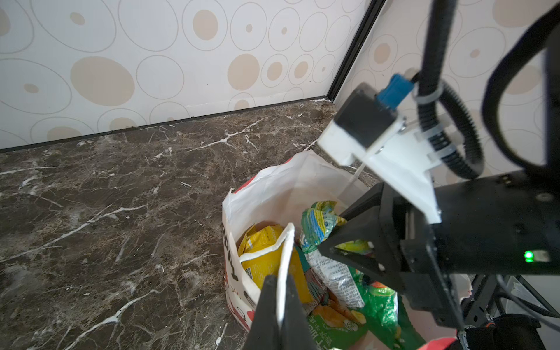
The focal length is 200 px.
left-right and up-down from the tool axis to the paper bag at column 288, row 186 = 1.9 cm to the right and 5.4 cm down.
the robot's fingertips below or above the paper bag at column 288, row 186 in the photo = Below.
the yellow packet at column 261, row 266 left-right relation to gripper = Left.
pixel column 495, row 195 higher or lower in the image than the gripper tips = Higher.
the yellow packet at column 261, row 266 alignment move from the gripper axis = 2.0 cm to the left and 13.9 cm down.
